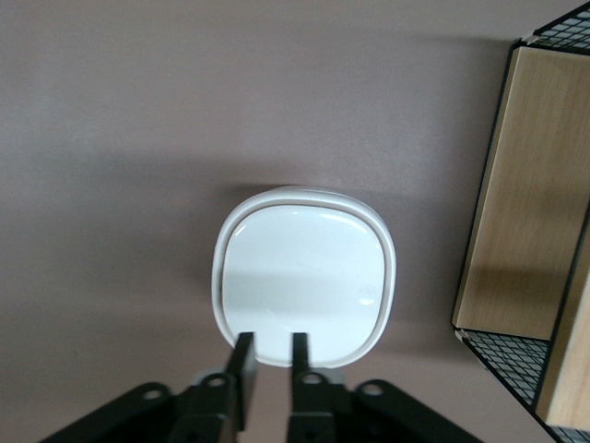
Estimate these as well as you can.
> What is the distance between the camera and the spot at pixel (353,249)?
Approximately 250 millimeters.
> In three-dimensional space, how far apart are the spot at pixel (545,119) and the spot at pixel (353,249)?
About 257 millimeters.
> camera distance: the spot at pixel (18,68) less than the spot at pixel (223,382)? (Y/N)
N
> Depth of the spot at pixel (564,24) from the viewer?
About 296 millimeters from the camera.
